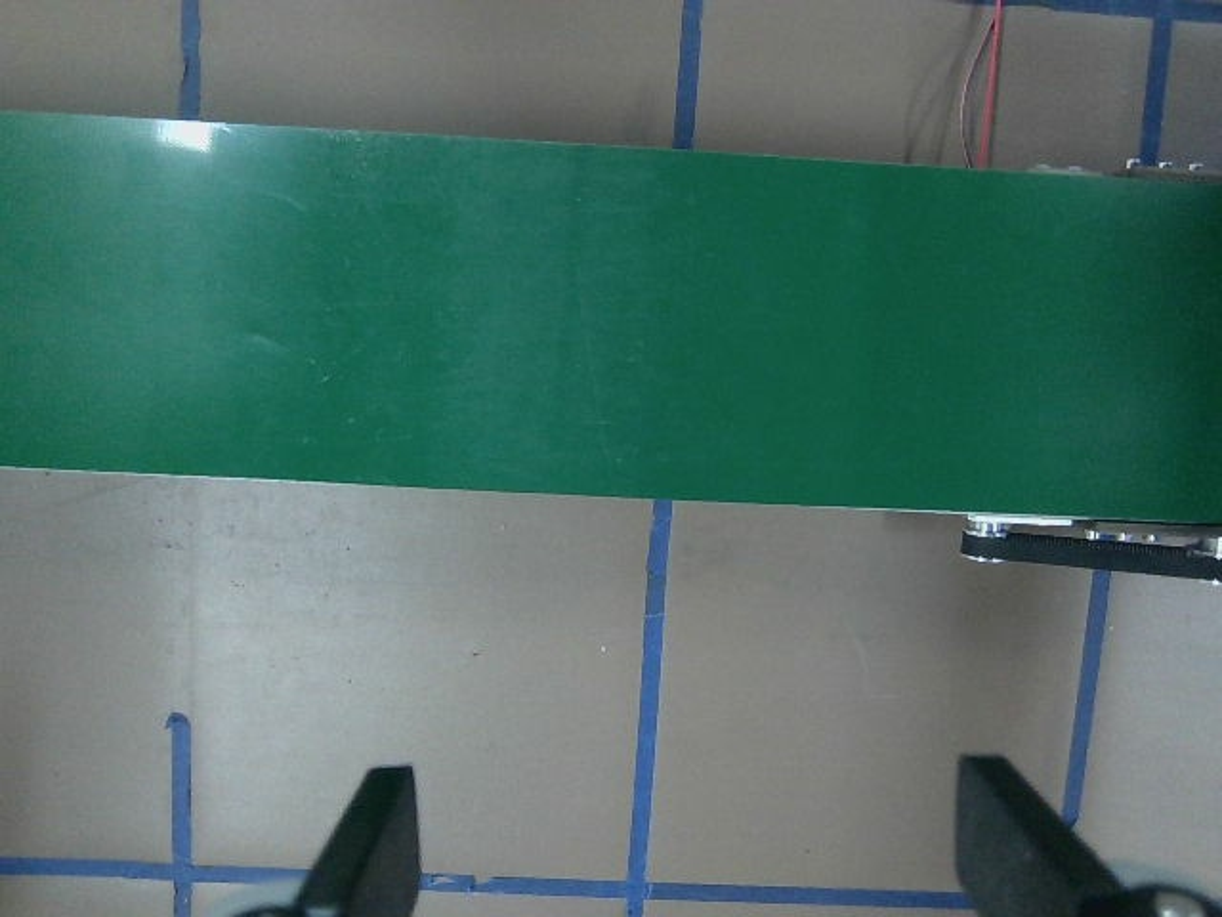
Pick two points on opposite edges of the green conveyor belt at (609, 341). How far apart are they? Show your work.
True span ≈ 14.5 cm
Edges: (602, 493), (619, 150)
Span in the image = √((619 - 602)² + (493 - 150)²) = 343 px
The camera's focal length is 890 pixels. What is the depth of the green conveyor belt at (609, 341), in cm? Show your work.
Depth = focal length × true span / span in the image = 890 × 14.5 / 343 = 37.6 cm
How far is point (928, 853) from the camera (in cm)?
49.1
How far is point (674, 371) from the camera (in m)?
0.382
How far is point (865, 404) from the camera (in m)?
0.386
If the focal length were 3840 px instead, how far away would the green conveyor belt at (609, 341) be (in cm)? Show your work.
Depth = focal length × true span / span in the image = 3840 × 14.5 / 343 = 162.3 cm
